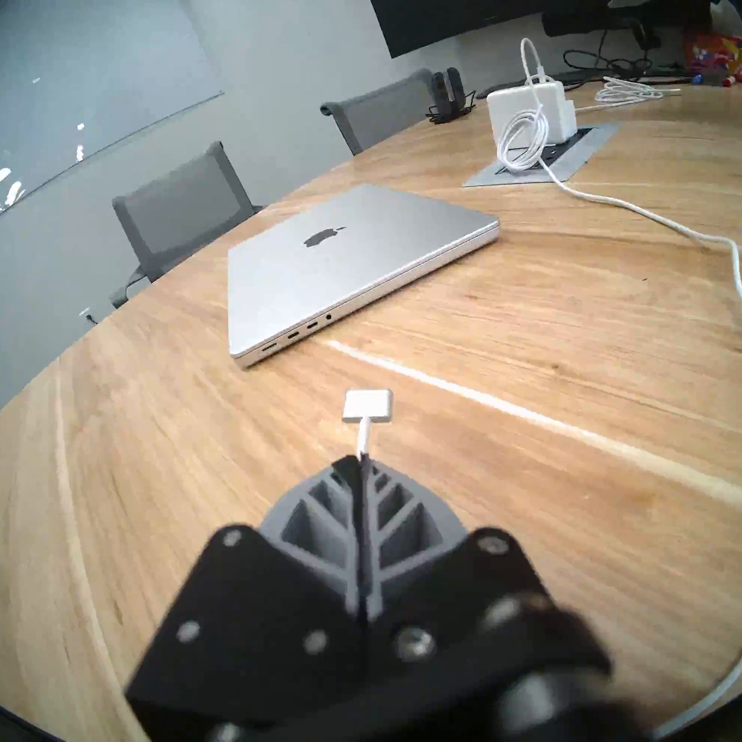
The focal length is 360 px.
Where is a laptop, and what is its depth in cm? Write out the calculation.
Location: (363, 243)
Edge pixels: (228, 313), (444, 201)
Size in the image = sqrt((444 - 228)**2 + (313 - 201)**2) = 243 px
True size ~ 22.0 cm
Distance = focal length * true size / size in the image = 360 * 22.0 / 243 = 32.6 cm
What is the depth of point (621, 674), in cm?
7.5
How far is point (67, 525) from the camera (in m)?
0.203
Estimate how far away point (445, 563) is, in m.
0.068
